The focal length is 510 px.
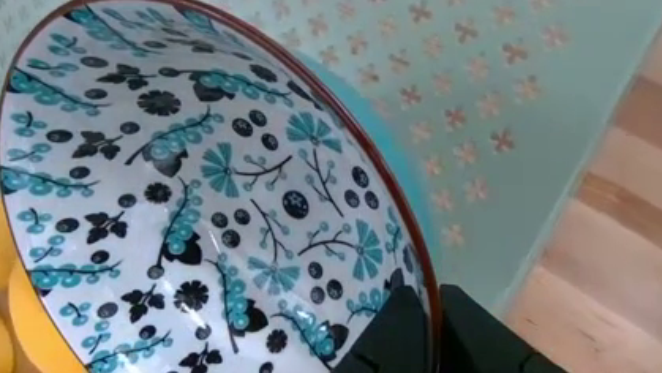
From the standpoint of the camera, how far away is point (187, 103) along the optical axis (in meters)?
0.150

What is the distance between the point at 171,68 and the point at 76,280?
0.069 metres

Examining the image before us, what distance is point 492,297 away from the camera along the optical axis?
0.154 meters

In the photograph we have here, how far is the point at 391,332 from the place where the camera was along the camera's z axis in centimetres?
7.9

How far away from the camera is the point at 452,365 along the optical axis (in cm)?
7.7

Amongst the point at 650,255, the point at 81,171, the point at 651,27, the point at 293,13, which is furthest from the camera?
the point at 650,255

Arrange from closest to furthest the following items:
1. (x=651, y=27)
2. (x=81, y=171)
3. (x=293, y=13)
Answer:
1. (x=651, y=27)
2. (x=81, y=171)
3. (x=293, y=13)

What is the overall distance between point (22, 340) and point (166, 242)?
385 mm

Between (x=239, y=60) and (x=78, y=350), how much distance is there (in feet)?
0.313

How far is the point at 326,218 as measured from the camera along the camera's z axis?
0.489 feet

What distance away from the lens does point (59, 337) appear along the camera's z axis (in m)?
0.461

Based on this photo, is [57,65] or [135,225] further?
[135,225]

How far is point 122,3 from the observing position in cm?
11.3

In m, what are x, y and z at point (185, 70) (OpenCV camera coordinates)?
(-0.038, -0.031, 0.143)

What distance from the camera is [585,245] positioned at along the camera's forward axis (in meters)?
0.274

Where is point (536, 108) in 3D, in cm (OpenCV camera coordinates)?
(5.9, -2.3, 14.5)

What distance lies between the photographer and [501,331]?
0.254 feet

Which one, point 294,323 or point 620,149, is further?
point 620,149

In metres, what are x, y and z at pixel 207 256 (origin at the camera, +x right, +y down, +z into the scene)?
(-0.039, 0.023, 0.166)

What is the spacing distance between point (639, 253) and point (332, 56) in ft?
0.668

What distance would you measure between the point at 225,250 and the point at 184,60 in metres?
0.059

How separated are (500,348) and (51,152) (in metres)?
0.135

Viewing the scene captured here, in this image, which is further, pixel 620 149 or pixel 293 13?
pixel 620 149
